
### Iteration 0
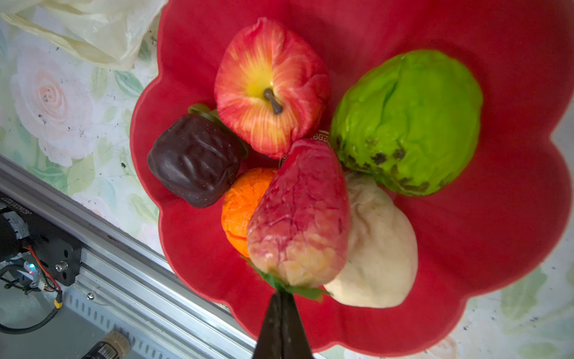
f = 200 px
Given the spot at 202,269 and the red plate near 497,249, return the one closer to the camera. red plate near 497,249
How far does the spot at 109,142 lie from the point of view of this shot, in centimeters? 21.2
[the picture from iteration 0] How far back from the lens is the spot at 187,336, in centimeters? 25.6

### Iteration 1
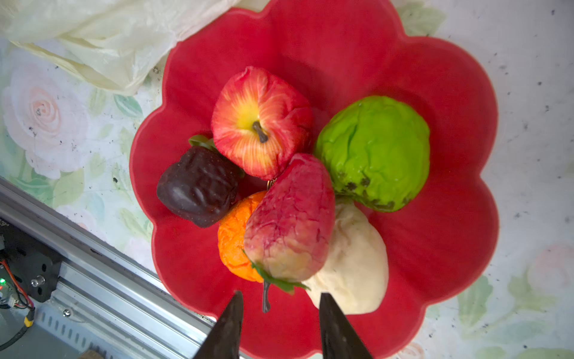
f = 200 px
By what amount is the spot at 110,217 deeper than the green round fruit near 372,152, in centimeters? 12.0
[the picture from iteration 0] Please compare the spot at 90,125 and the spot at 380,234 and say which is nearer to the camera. spot at 380,234

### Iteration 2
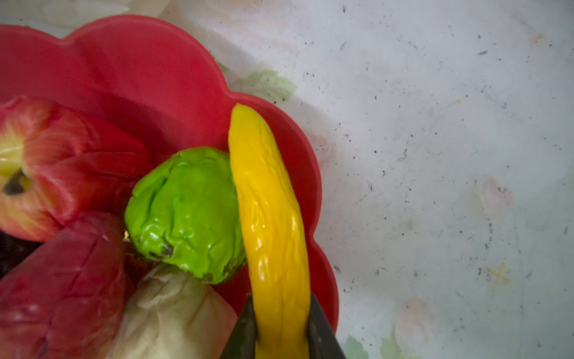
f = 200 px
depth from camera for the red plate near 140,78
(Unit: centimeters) 12.3
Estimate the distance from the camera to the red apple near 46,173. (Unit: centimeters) 8.4
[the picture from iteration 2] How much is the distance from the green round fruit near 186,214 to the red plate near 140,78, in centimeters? 9.4
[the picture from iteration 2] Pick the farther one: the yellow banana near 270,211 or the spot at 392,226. spot at 392,226

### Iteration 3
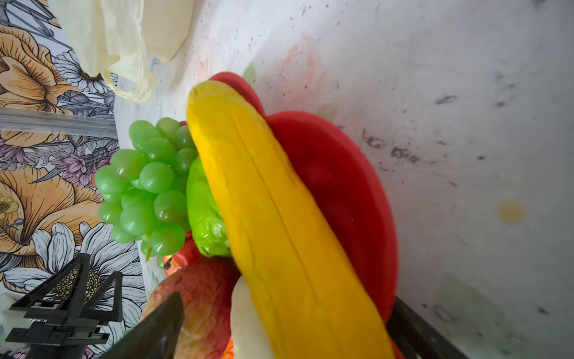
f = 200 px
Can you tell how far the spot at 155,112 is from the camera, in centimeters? 35.9
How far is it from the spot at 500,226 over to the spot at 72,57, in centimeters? 77.0
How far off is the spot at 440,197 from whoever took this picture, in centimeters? 9.2
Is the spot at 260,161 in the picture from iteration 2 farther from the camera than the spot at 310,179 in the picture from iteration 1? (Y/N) N
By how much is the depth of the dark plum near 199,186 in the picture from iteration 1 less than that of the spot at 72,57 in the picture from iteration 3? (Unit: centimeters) 34.1
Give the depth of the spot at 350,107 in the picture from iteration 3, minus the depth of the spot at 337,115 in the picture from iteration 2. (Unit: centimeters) -5.2
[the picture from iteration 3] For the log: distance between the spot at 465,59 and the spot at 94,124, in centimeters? 90.2
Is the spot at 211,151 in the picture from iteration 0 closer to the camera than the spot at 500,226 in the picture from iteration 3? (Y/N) N
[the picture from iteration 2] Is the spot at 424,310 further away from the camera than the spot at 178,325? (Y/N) Y
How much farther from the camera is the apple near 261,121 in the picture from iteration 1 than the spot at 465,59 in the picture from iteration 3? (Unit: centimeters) 3.7
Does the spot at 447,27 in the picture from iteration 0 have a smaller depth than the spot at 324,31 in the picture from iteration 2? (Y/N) Y
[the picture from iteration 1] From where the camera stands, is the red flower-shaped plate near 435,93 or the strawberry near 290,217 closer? strawberry
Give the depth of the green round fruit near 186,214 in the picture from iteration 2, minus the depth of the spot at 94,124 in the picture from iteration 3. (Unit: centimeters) -56.4
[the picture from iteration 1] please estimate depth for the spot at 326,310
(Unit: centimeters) 8.0
